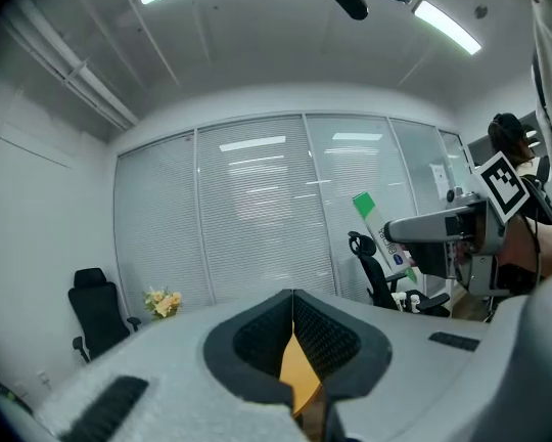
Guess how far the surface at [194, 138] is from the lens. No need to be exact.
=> Roughly 140cm
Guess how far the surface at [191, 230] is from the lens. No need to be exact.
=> Roughly 134cm
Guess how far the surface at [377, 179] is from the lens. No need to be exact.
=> Roughly 141cm
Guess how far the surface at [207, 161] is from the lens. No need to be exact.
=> Roughly 140cm
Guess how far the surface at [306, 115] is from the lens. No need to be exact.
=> Roughly 144cm
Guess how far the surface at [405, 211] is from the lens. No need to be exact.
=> Roughly 139cm
